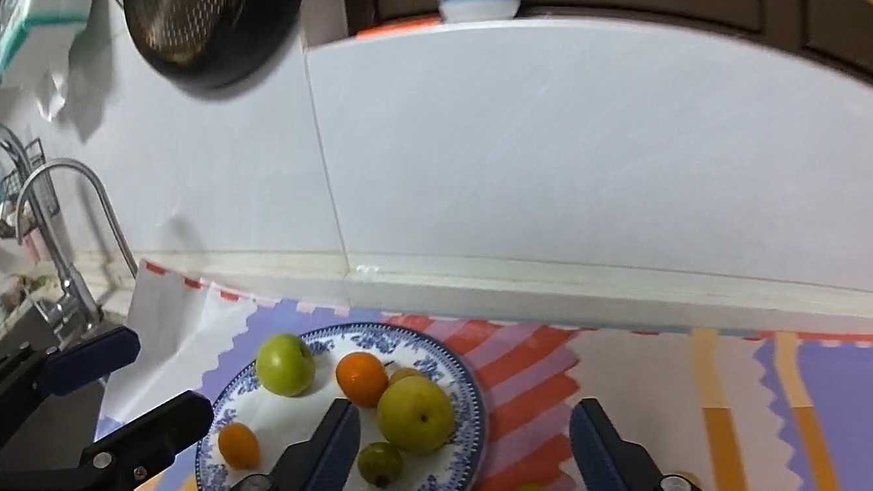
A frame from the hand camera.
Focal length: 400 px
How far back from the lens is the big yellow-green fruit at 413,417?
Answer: 229 mm
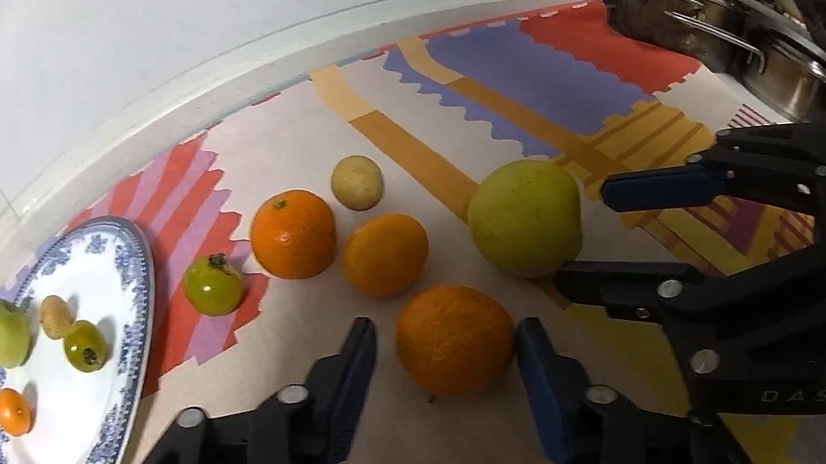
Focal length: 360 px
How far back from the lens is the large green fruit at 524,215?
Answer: 130 mm
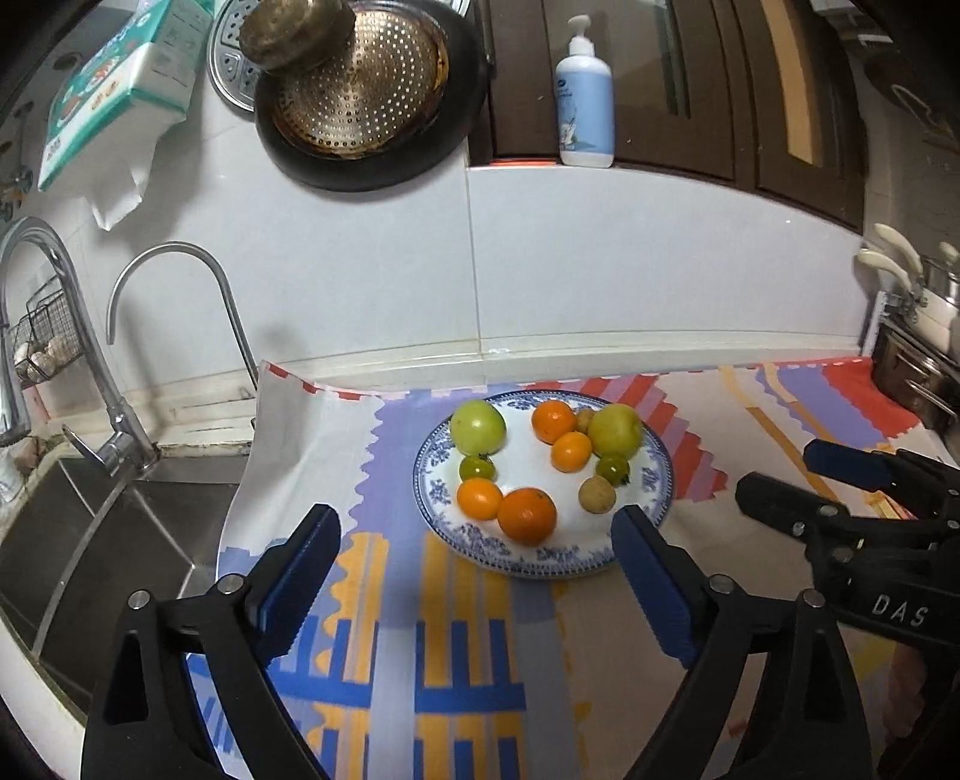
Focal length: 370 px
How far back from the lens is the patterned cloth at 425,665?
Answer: 176 mm
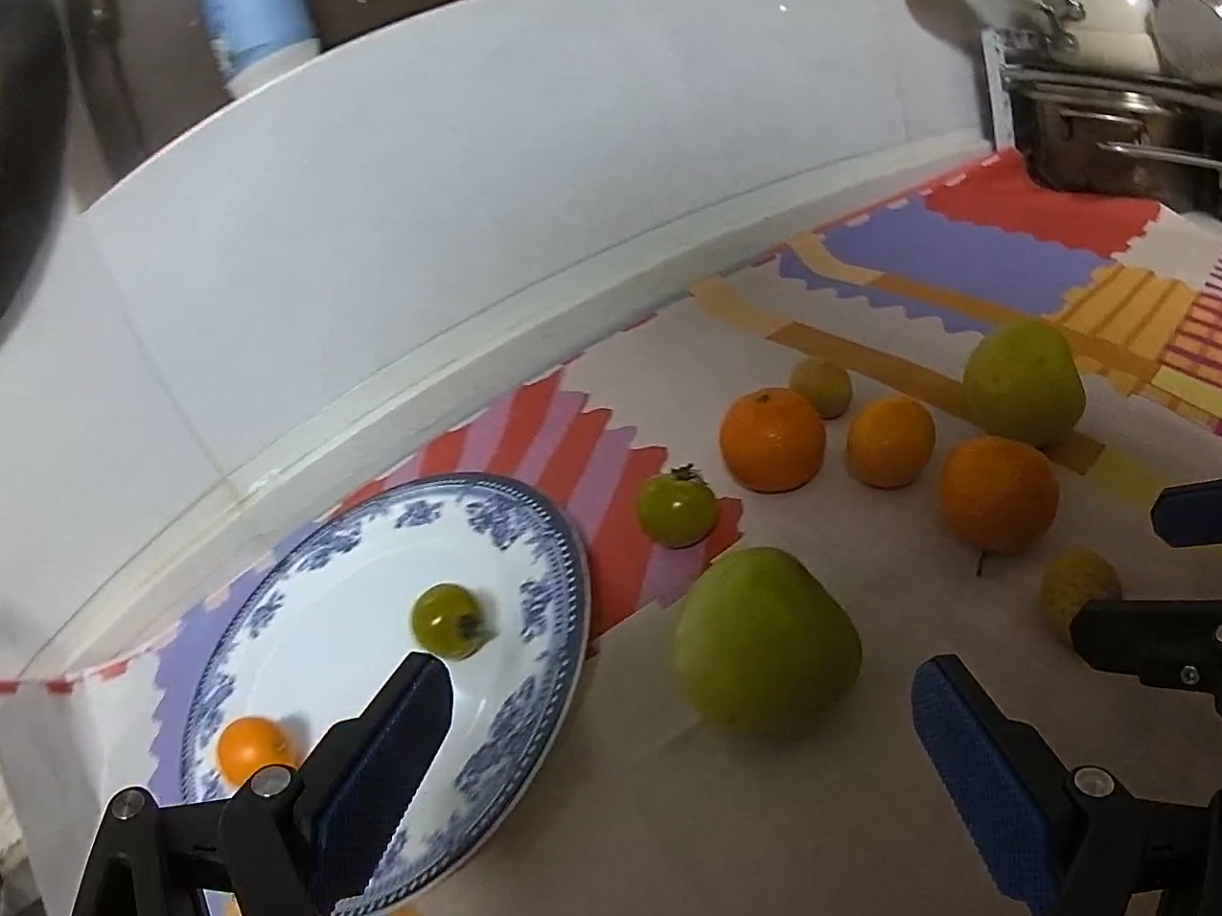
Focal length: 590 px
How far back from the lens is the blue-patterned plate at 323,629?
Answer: 231 mm
